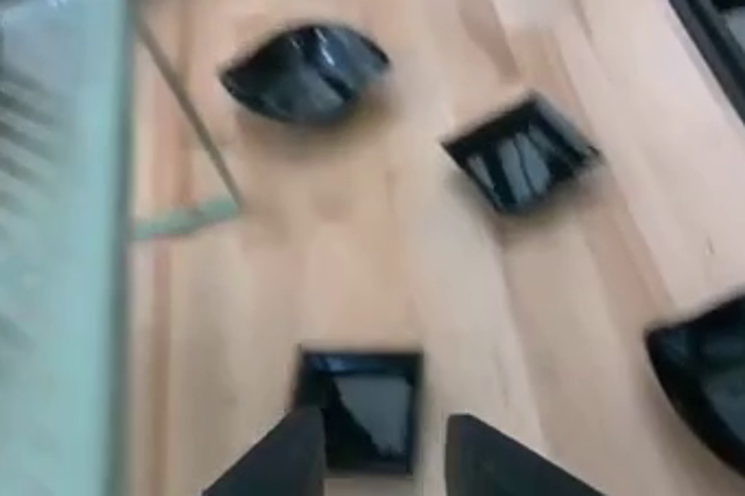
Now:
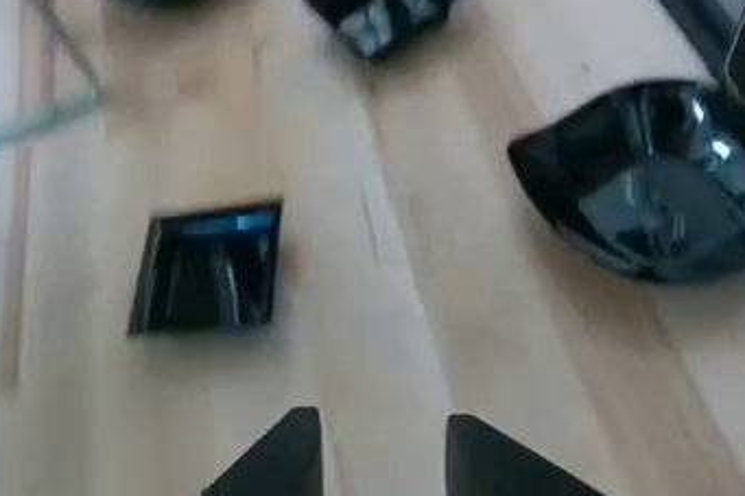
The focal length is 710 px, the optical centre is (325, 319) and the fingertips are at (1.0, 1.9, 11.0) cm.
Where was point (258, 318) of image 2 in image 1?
[400, 470]
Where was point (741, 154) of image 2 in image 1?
out of view
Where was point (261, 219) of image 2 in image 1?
[401, 366]
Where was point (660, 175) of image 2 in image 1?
out of view
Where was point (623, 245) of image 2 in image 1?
out of view
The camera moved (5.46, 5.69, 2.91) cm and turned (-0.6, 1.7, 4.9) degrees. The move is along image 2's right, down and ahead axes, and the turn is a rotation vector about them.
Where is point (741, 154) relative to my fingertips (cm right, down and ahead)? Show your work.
In image 1: out of view, so can't triangulate
Estimated depth: about 24.0 cm
Right of the camera = (x - centre x) * depth / focal length = (741 - 325) * 24.0 / 710 = 14.1 cm
Down from the camera = (y - centre y) * depth / focal length = (154 - 319) * 24.0 / 710 = -5.6 cm
Offset = (right, down, depth) - fingertips = (14.1, -5.6, 24.0) - (1.0, 1.9, 11.0) = (13.1, -7.5, 13.0) cm
Would closing now pinch that exact spot? no
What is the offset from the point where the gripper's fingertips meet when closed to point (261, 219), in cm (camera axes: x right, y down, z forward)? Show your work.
In image 1: (401, 366)
Lens distortion: small
Corrected for the turn = (401, 366) rotated by (0.6, -1.7, -4.9) degrees = (383, 353)
Disparity in y = 353 - 219 = 134 px
Pixels from centre = 353 - 319 = 34 px
Depth = (focal length * move down - pixels from centre * move ahead) / disparity = (710 * 5.69 - 34 * 2.91) / 134 = (4039.9 - 98.94) / 134 = 3940.96 / 134 = 29.4 cm
Right of the camera = (x - centre x) * depth / focal length = (261 - 325) * 29.4 / 710 = -2.7 cm
Down from the camera = (y - centre y) * depth / focal length = (219 - 319) * 29.4 / 710 = -4.1 cm
Offset = (right, down, depth) - fingertips = (-2.7, -4.1, 29.4) - (1.0, 1.9, 11.0) = (-3.7, -6.0, 18.4) cm
Would closing now pinch that exact spot? no
